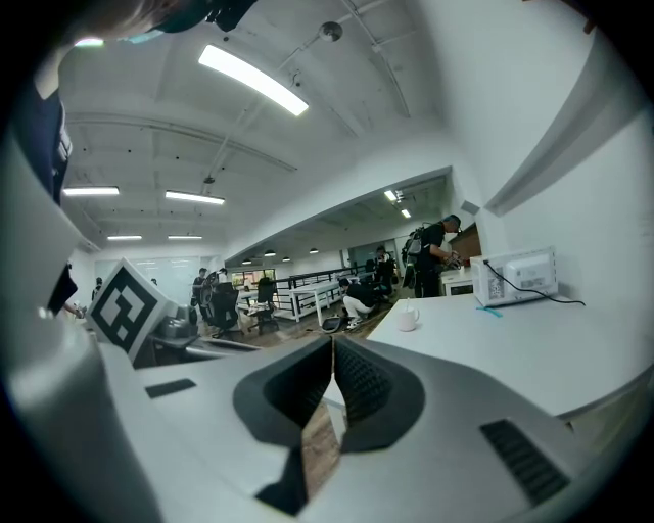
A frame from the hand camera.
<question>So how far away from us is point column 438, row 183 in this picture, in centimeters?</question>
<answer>316.2 cm</answer>
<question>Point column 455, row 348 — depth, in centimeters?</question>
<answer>38.3 cm</answer>
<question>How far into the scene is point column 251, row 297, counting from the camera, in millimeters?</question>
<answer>3199 mm</answer>
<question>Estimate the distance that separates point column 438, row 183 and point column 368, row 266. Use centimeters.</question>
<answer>315.1 cm</answer>
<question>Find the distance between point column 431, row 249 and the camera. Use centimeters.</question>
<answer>162.2 cm</answer>
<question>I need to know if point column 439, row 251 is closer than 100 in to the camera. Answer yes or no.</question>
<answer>yes</answer>
